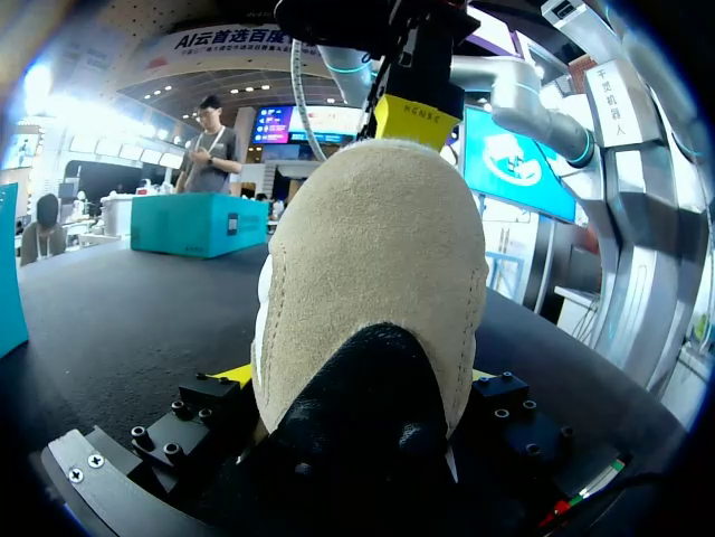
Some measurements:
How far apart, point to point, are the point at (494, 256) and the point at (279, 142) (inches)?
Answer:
About 276.6 in
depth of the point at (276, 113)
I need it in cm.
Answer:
About 615.0 cm
